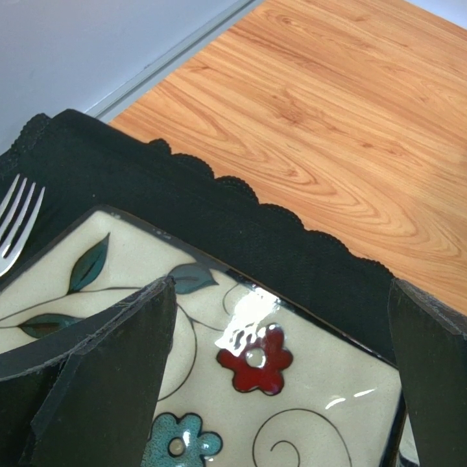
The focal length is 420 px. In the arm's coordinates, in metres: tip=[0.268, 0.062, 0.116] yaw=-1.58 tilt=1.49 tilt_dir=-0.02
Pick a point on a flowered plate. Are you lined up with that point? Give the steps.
Flowered plate: at (279, 396)
Where the gripper would land, going straight down: (250, 369)
Offset right in the picture ≈ 0.016 m
Offset up in the picture ≈ -0.013 m
Picture right, in the arm's axes = (cos(yaw), sin(yaw)) = (cos(-1.58), sin(-1.58)) = (-0.009, -1.000)
Picture up, in the arm's axes = (-sin(yaw), cos(yaw)) = (1.000, -0.009)
Move = offset right * picture right + offset up * picture up = 0.016 * (-0.009, -1.000) + (-0.013) * (1.000, -0.009) = (-0.013, -0.016) m
Target = tip + move = (0.268, 0.062) + (-0.013, -0.016) = (0.255, 0.046) m
Distance to move = sqrt((-0.013)^2 + (-0.016)^2) = 0.021 m
Lined up (within 0.02 m)? 0.021 >= 0.02, so no
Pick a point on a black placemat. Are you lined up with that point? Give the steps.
Black placemat: at (95, 166)
Where the gripper would land, going straight down: (250, 369)
Offset right in the picture ≈ -0.110 m
Offset up in the picture ≈ 0.125 m
Picture right, in the arm's axes = (cos(yaw), sin(yaw)) = (cos(-1.58), sin(-1.58)) = (-0.009, -1.000)
Picture up, in the arm's axes = (-sin(yaw), cos(yaw)) = (1.000, -0.009)
Move = offset right * picture right + offset up * picture up = -0.110 * (-0.009, -1.000) + 0.125 * (1.000, -0.009) = (0.126, 0.109) m
Target = tip + move = (0.268, 0.062) + (0.126, 0.109) = (0.394, 0.171) m
Distance to move = sqrt(0.126^2 + 0.109^2) = 0.167 m
Lined up (within 0.02 m)? 0.167 >= 0.02, so no
